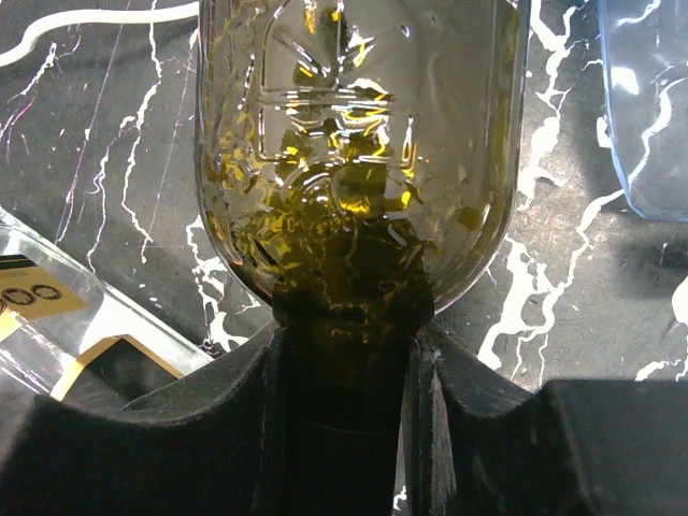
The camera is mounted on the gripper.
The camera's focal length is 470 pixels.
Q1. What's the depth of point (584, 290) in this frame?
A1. About 0.165 metres.

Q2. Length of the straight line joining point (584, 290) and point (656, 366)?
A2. About 0.038 metres.

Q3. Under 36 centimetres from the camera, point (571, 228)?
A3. Yes.

